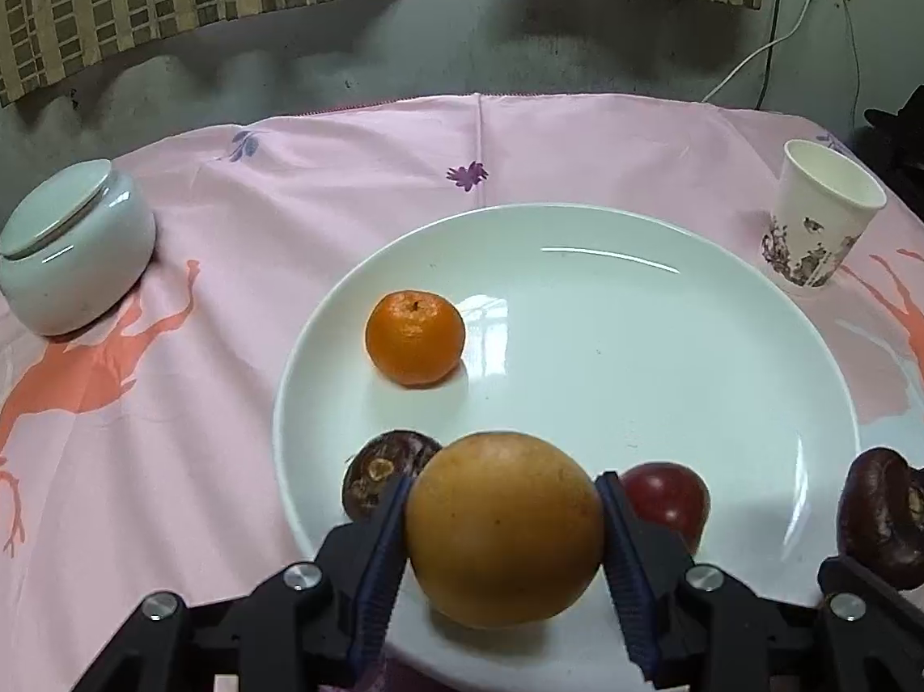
Q: 79 millimetres wide hole, the large tan round fruit at (x=504, y=529) pass or not
A: yes
Q: Of the dark purple fruit at (x=890, y=520) and the paper cup at (x=821, y=216), which lies nearer to the camera?
A: dark purple fruit
Q: Can you tell me which is farther away, the red fruit at (x=671, y=498) or the white plate at (x=664, y=344)?
A: white plate
Q: How much distance lies between the large tan round fruit at (x=504, y=529) and the dark purple fruit at (x=890, y=520), point to point in millimetres?
A: 101
